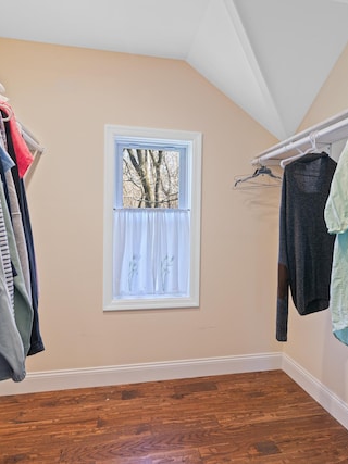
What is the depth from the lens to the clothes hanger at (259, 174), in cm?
251.4
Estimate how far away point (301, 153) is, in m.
1.605
